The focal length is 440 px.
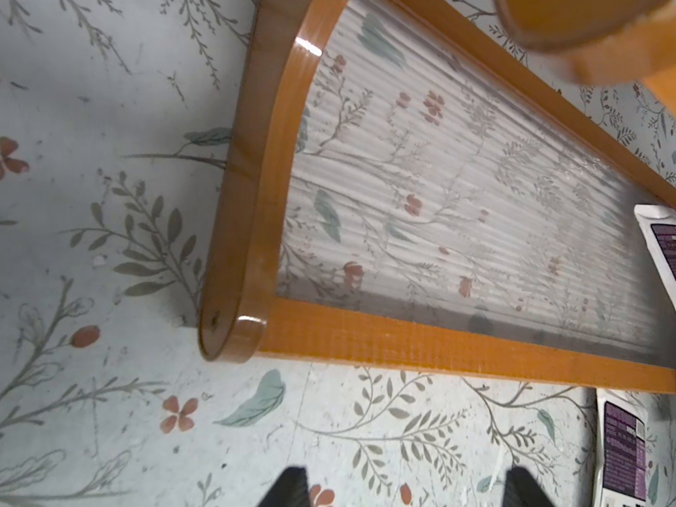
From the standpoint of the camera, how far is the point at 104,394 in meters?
0.155

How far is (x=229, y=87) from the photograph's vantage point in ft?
0.618

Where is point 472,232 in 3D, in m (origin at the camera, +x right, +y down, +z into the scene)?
(0.082, -0.012, 0.256)

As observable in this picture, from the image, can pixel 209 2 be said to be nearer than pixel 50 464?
No

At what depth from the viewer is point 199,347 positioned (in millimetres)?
160

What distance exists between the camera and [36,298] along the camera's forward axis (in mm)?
149

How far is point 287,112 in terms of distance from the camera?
0.498 ft

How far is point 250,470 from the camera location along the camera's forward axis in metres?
0.175

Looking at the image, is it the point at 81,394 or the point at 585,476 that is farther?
the point at 585,476

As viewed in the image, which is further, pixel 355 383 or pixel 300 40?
pixel 355 383

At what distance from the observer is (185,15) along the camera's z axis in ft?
0.600

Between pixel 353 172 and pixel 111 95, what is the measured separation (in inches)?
3.96

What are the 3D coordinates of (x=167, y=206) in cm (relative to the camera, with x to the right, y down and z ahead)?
(-6.0, -1.6, 17.1)

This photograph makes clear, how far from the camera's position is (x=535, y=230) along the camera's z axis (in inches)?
11.45

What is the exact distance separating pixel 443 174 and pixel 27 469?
21.0cm

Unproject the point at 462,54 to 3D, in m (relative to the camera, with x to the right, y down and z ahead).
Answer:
(0.080, -0.118, 0.265)

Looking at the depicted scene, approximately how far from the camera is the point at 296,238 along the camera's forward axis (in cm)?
19.6

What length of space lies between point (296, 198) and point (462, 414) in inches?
5.52

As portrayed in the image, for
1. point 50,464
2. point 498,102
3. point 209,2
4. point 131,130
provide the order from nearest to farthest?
point 50,464 → point 131,130 → point 209,2 → point 498,102

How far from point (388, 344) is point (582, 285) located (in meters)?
0.212

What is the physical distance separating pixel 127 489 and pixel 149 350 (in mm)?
41

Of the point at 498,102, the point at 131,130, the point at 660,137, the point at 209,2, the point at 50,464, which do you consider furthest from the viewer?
the point at 660,137

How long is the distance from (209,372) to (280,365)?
0.090ft
